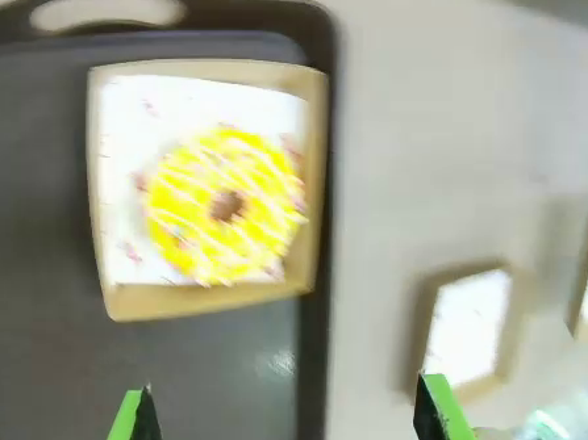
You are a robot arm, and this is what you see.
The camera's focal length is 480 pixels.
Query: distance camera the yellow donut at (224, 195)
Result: 272 mm
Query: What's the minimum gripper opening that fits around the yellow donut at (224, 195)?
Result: 93 mm
